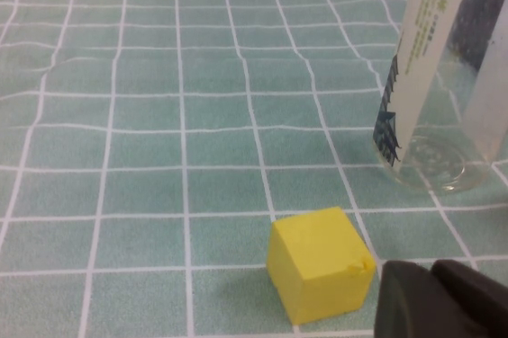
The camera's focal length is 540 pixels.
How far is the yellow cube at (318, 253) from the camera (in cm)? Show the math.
True size ≈ 4.8 cm
Endpoints: (308, 213), (334, 315)
Size in the image = √((334 − 308)² + (315 − 213)²) = 105 px
Distance = focal length × true size / size in the image = 540 × 4.8 / 105 = 24.7 cm
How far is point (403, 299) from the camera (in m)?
0.091
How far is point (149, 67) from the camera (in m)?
0.414
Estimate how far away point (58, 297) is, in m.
0.255
